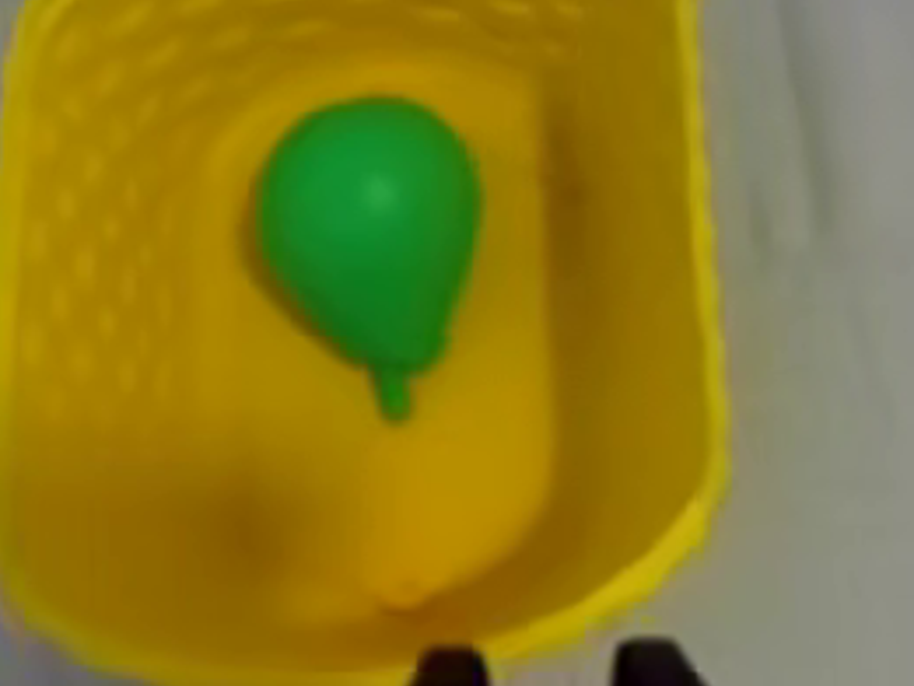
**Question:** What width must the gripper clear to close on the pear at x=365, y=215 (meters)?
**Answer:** Roughly 0.069m.

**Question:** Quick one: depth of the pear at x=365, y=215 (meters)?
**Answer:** 0.384m.

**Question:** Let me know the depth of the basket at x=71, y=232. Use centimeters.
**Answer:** It's about 37.8cm away.

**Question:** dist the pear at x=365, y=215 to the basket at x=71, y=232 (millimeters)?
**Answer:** The distance is about 87mm.

